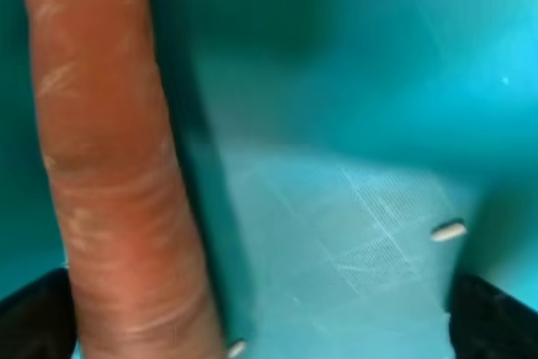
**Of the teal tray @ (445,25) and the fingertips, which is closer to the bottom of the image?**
The fingertips are nearer the bottom of the image than the teal tray @ (445,25).

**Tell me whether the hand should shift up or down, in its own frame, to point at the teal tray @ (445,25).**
Move the gripper up.

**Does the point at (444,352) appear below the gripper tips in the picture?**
Yes.

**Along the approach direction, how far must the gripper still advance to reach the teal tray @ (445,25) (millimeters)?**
5 millimeters.

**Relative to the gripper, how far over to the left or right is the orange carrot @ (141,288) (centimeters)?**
Estimate: 1.9 centimeters left.

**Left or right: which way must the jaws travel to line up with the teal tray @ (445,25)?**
For the teal tray @ (445,25), it's right.

